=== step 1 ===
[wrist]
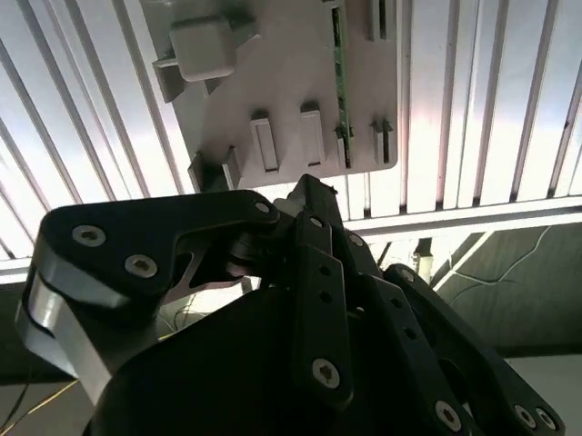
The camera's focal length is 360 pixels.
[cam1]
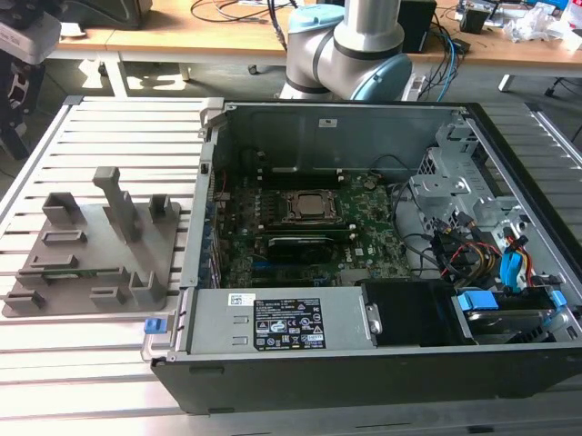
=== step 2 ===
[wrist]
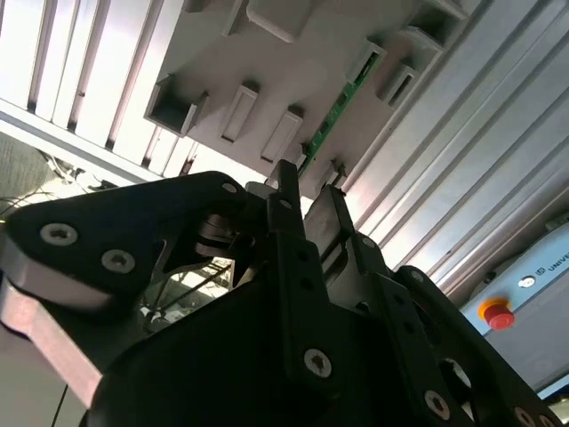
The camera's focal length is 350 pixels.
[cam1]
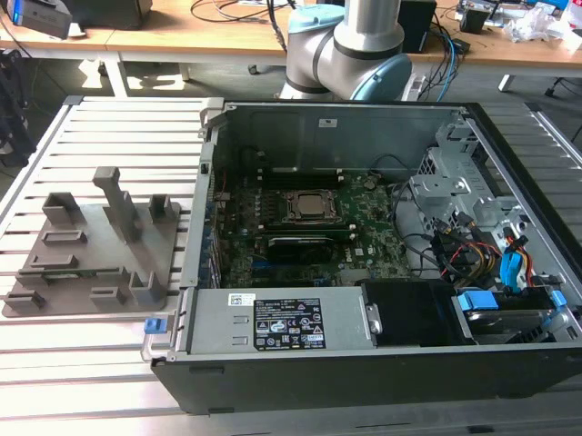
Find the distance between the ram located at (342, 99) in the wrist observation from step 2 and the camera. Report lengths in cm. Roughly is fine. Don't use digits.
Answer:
Thirty-one centimetres.
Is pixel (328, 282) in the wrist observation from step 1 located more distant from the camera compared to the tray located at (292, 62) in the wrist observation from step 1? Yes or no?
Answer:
No.
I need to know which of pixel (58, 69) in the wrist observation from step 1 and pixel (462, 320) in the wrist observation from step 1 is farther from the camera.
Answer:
Pixel (58, 69) in the wrist observation from step 1.
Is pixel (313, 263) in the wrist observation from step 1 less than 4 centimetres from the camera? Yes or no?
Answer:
No.
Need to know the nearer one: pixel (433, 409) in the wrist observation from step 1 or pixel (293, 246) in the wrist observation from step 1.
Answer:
Pixel (433, 409) in the wrist observation from step 1.
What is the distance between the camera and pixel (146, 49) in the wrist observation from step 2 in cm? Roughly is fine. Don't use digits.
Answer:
Thirty-two centimetres.
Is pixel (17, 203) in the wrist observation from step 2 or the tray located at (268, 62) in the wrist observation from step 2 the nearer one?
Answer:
The tray located at (268, 62) in the wrist observation from step 2.
